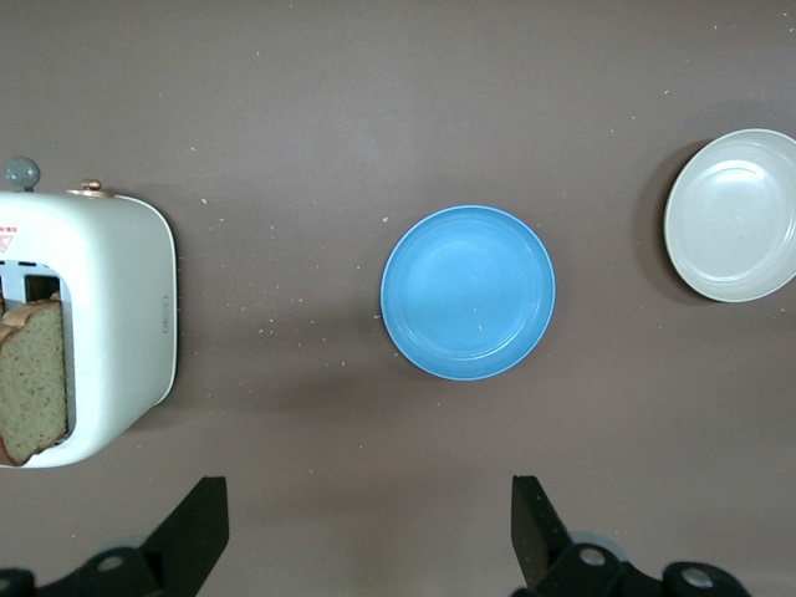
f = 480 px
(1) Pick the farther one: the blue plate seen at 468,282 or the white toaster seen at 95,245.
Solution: The blue plate.
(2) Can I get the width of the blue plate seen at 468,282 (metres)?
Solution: Somewhere near 0.198 metres.
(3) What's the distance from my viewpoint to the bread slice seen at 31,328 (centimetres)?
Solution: It's about 34.0 centimetres away.
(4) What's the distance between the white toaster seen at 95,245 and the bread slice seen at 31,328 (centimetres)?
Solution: Roughly 7.5 centimetres.
